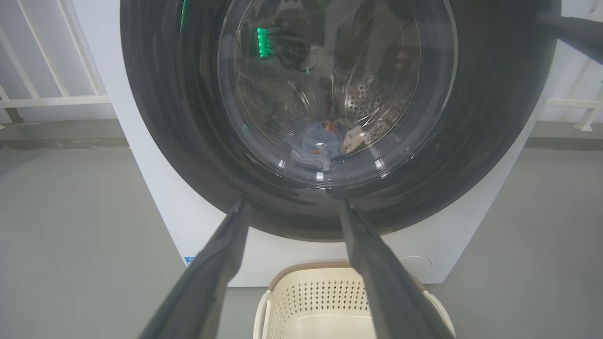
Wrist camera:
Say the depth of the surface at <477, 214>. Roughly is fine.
It's 0.38 m away.
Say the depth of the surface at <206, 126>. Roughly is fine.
It's 0.30 m away.
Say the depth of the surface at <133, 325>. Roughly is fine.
It's 0.46 m away.
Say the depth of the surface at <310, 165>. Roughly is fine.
It's 0.37 m away.
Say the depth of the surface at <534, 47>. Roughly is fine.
It's 0.22 m away.
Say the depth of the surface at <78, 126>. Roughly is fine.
It's 1.05 m away.
